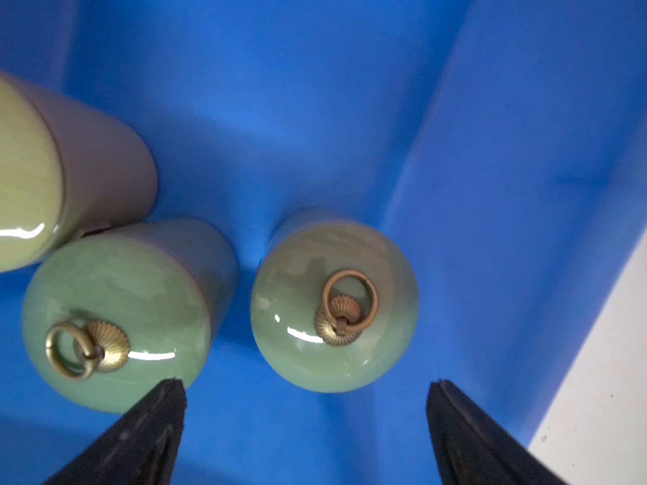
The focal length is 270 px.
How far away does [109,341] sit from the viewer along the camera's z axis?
0.352 feet

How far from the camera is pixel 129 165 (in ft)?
0.493

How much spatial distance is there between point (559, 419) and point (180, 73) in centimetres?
42.2

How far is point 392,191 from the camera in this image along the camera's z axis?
0.206 m

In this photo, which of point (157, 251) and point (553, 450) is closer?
point (157, 251)

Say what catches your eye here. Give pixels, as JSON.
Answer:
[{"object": "green tea canister", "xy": [335, 311]}]

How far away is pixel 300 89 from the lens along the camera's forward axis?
18.7 centimetres

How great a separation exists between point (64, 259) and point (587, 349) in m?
0.384

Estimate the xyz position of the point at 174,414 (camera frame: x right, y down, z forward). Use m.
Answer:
(-0.048, 0.051, 0.085)

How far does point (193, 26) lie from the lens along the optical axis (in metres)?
0.173

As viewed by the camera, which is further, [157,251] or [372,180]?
[372,180]

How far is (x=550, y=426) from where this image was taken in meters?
0.268

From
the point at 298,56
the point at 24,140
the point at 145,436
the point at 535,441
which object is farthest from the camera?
the point at 535,441

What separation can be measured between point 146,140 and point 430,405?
217mm

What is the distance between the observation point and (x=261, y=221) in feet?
0.660

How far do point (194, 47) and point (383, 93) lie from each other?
0.130 metres

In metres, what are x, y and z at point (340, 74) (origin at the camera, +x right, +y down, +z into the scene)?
(0.011, -0.108, 0.189)

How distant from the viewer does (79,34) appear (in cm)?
16.6
